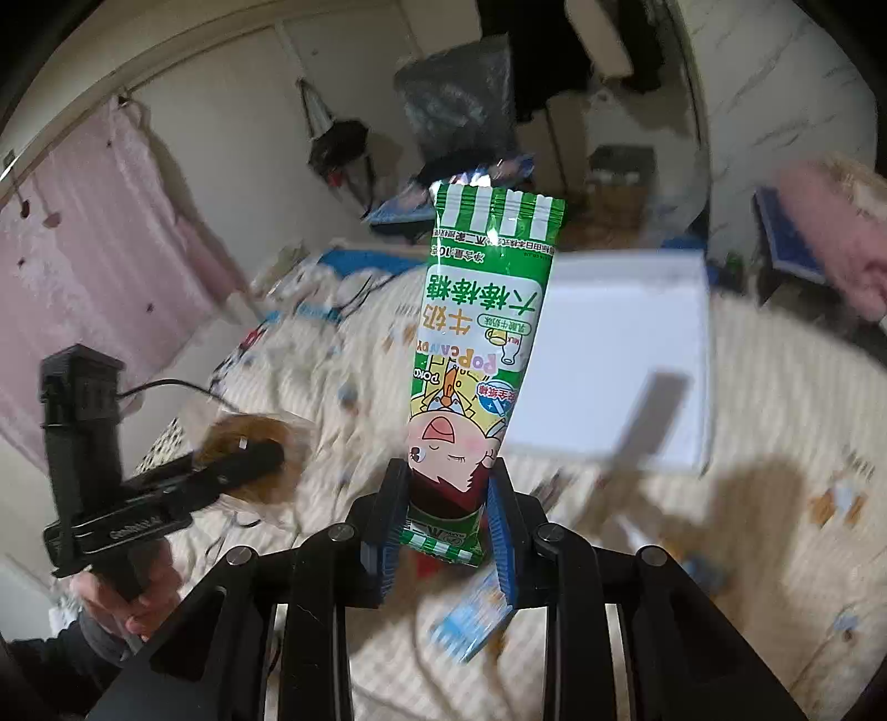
- To grasp the long green candy packet, what opening width is needed? If something is missing from the image, reply "can't see it".
- about 31 mm
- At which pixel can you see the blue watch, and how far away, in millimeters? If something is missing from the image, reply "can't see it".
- can't see it
- Point to any box, then give the depth in millimeters. If something is missing from the image, reply "can't see it".
- (621, 355), 258 mm
- blue snack packet visible?
- yes
